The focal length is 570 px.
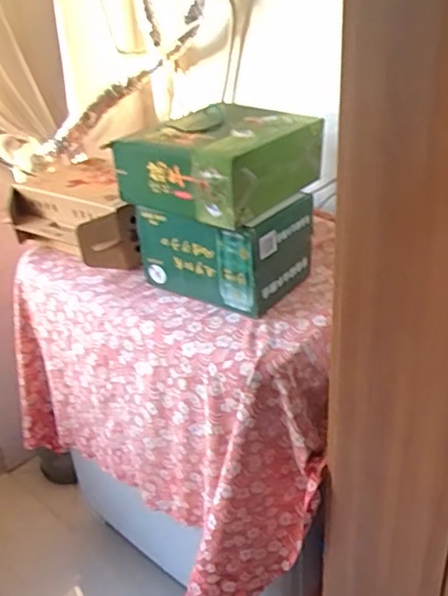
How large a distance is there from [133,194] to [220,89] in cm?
67.0

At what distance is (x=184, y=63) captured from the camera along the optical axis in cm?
146.0

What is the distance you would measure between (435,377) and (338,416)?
0.216 m

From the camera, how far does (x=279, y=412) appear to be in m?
0.969

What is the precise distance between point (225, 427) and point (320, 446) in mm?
171

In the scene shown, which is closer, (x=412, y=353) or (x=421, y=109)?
(x=421, y=109)

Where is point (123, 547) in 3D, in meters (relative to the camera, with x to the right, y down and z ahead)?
(-0.309, 0.774, 1.800)

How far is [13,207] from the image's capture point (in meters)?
1.338

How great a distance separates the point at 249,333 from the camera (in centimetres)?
98.7

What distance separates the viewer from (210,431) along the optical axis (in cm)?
103.5

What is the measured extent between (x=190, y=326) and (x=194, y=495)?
378 millimetres

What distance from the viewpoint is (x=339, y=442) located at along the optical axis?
3.090ft

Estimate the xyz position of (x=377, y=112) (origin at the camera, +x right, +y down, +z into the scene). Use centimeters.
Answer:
(18.5, -22.4, 68.2)

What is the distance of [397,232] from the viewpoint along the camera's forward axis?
0.712 metres

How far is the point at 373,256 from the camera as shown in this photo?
0.743 m

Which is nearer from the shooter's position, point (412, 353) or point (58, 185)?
point (412, 353)

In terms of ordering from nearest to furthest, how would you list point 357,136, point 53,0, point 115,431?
1. point 357,136
2. point 115,431
3. point 53,0

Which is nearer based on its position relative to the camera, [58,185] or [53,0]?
[58,185]

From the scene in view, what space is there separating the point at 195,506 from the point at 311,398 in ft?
1.215

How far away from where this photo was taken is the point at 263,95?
5.290 feet

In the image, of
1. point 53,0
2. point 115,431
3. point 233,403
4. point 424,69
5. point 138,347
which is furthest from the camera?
point 53,0

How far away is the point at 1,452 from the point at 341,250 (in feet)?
5.208

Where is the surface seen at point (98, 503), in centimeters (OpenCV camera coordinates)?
(-40.1, 66.2, 188.0)
